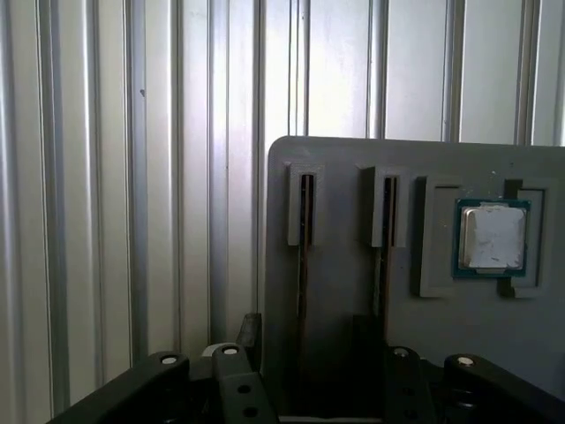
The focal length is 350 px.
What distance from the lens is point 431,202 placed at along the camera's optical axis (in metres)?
0.162

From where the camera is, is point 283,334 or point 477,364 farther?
point 283,334

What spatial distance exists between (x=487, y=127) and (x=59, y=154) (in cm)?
21.5

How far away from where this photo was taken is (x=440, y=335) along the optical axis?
0.176 metres

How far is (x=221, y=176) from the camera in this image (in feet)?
0.570

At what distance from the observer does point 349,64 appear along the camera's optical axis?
172 millimetres

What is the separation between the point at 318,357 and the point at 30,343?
146 millimetres

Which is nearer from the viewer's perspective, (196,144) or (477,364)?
(477,364)

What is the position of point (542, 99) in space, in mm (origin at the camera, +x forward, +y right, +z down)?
(178, 134, -60)

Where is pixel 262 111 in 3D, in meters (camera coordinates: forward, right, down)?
(0.172, -0.010, -0.052)

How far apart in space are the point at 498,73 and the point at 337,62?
3.27 inches

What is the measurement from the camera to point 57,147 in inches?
6.66

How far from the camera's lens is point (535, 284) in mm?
168

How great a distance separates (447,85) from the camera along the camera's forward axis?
0.575 ft

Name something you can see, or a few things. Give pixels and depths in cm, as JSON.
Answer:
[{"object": "grey tray", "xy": [344, 177], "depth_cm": 16.6}]

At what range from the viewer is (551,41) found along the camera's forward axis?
6.95 inches

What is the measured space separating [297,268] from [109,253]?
9.4cm
